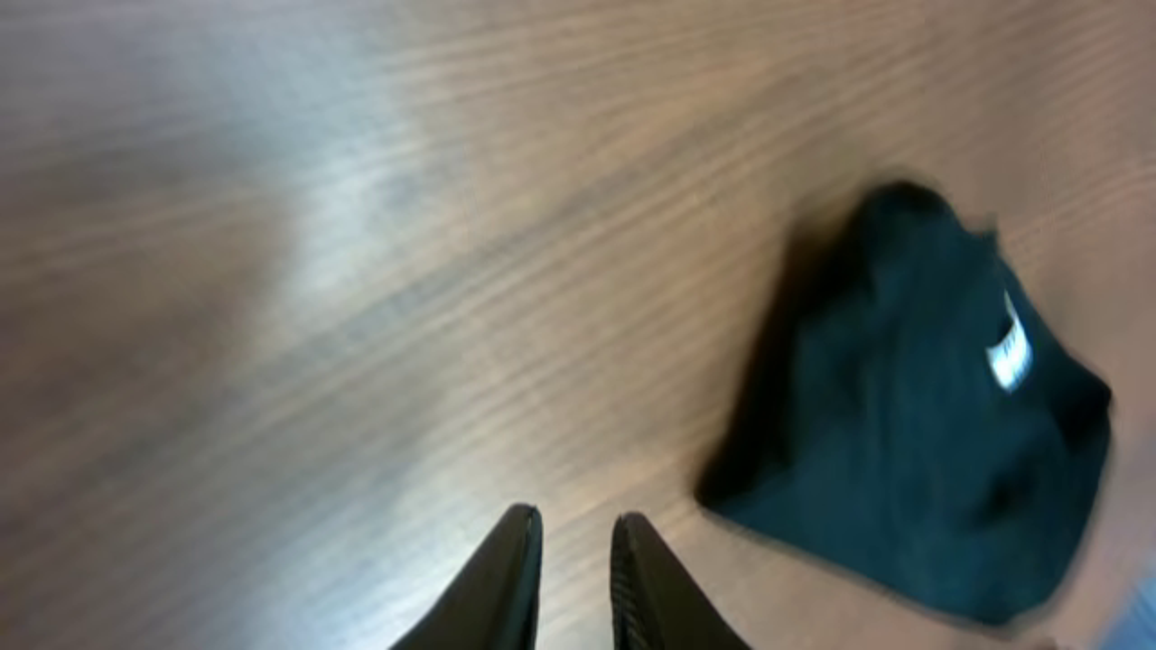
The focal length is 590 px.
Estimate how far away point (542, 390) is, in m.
0.202
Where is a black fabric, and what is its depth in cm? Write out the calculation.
Position in the image: (913, 470)
Edge pixels: (862, 573), (1000, 259)
Apparent size = √((1000 − 862)² + (573 − 259)²) = 343 px
True size ≈ 16.1 cm
Distance = focal length × true size ÷ apparent size = 590 × 16.1 ÷ 343 = 27.7 cm
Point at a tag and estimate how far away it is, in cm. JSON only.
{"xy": [1008, 358], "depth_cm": 28.8}
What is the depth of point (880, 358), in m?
0.245
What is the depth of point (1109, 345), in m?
0.435
